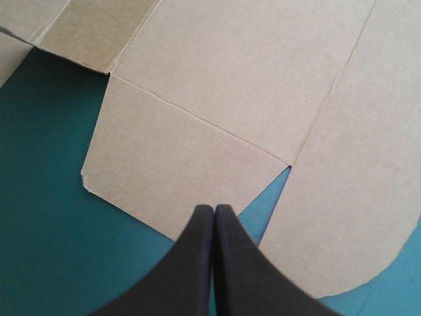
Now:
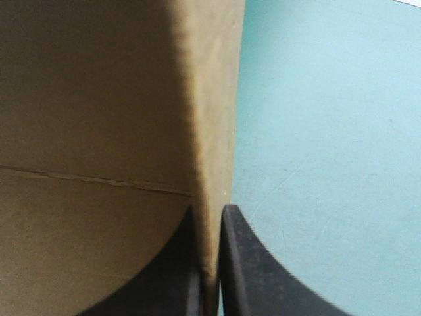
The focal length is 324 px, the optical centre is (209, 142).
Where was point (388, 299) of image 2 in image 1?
[380, 36]
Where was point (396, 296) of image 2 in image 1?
[386, 35]
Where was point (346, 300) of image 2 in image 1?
[349, 38]
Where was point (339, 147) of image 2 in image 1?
out of view
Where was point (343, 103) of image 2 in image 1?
out of view
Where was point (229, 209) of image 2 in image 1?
on the gripper
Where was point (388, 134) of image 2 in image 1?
out of view
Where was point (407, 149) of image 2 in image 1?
out of view
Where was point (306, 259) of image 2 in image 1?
[322, 17]
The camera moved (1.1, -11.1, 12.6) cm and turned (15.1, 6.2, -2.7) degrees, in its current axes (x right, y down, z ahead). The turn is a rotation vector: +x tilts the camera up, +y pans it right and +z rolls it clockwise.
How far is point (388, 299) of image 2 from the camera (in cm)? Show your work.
Match in image 1: (380, 36)
Lens distortion: small
Without the rotation = (380, 36) rotated by (-15.1, -6.2, 2.7) degrees = (333, 134)
Disparity in y = 134 - 299 = -165 px
Pixels from centre = 134 - 142 = -8 px
Depth = (focal length × move down - pixels from centre × move ahead) / disparity = (324 × (-11.1) - (-8) × 12.6) / (-165) = (-3596.4 - (-100.8)) / (-165) = -3495.6 / (-165) = 21.2 cm
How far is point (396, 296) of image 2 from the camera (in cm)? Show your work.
Match in image 1: (386, 35)
Lens distortion: small
Without the rotation = (386, 35) rotated by (-15.1, -6.2, 2.7) degrees = (339, 134)
Disparity in y = 134 - 296 = -162 px
Pixels from centre = 134 - 142 = -8 px
Depth = (focal length × move down - pixels from centre × move ahead) / disparity = (324 × (-11.1) - (-8) × 12.6) / (-162) = (-3596.4 - (-100.8)) / (-162) = -3495.6 / (-162) = 21.6 cm
